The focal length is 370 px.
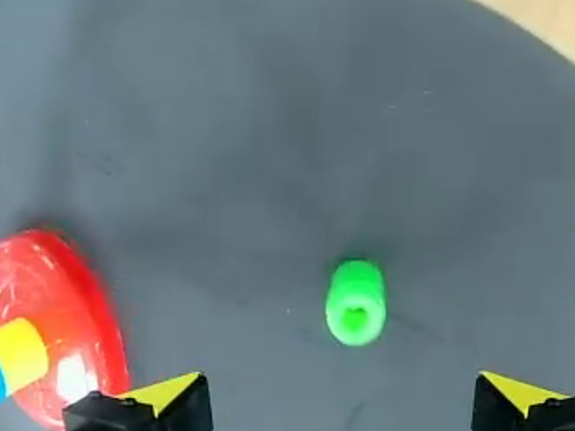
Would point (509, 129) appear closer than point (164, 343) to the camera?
Yes

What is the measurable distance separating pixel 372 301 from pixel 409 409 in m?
0.10

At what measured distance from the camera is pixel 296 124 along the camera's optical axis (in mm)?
191

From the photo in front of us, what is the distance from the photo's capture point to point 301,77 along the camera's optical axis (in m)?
0.19

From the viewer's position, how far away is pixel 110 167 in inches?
8.62

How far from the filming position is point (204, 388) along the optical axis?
0.11 meters

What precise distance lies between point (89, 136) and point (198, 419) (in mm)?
200

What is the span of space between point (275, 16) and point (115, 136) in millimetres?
122

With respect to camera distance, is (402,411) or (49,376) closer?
(402,411)

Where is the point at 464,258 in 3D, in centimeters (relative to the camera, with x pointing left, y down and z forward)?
(-9.2, 2.1, 17.5)

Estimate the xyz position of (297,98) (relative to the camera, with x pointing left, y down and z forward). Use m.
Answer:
(-0.004, -0.063, 0.190)

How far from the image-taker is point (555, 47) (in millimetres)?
155

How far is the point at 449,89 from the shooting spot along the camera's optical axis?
17.2 cm

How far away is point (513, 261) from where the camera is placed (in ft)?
0.55

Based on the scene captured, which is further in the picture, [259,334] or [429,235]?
[259,334]

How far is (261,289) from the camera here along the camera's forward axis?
200 mm

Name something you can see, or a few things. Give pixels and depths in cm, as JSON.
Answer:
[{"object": "green cylinder", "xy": [355, 303], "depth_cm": 13.6}]

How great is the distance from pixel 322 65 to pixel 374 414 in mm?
202
